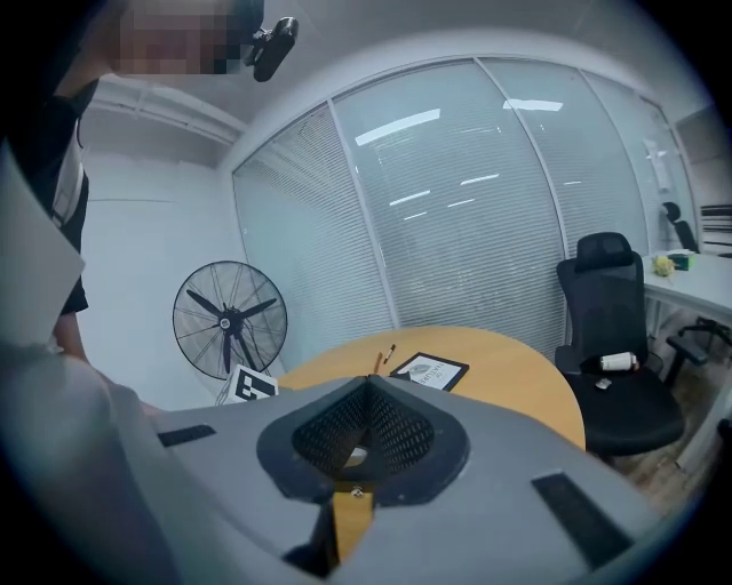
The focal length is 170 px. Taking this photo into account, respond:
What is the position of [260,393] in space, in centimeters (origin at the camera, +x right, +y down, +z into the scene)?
(-12.1, 11.5, 16.1)

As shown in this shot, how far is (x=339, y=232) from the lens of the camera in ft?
3.299

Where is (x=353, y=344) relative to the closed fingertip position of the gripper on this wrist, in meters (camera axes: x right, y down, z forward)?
(-0.064, 0.231, 0.799)

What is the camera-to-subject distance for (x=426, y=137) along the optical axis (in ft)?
2.460

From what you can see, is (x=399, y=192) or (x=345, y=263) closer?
(x=399, y=192)

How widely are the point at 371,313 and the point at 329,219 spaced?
0.631 meters

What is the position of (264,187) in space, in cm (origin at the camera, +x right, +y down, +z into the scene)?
(-79.0, -80.4, 110.4)

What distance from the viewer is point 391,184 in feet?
2.846

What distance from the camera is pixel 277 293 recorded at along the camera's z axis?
1047 mm

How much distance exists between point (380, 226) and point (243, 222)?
1182 mm

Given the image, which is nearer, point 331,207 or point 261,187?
point 331,207

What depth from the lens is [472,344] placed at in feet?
1.862

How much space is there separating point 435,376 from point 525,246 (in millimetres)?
855

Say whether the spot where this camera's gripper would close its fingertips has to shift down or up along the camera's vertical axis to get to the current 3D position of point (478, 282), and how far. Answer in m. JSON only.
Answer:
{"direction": "up", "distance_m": 0.102}

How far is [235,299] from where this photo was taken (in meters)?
0.946

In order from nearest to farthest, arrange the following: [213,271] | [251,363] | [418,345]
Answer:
1. [418,345]
2. [213,271]
3. [251,363]

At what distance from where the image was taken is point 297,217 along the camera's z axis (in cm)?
106.6

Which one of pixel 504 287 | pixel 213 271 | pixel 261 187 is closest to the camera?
pixel 504 287

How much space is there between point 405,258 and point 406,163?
0.540m

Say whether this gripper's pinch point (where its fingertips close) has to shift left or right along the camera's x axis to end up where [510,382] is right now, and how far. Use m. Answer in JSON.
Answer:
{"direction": "right", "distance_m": 0.373}

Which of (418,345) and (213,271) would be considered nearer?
(418,345)

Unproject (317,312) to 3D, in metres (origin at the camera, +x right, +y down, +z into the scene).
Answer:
(-0.341, 0.142, 1.155)

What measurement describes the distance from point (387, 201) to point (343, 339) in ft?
2.965

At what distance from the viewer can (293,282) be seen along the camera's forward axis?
116.9 cm

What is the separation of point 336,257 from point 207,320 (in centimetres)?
91.0

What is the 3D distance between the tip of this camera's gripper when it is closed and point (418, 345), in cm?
65.2

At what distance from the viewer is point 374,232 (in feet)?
3.112
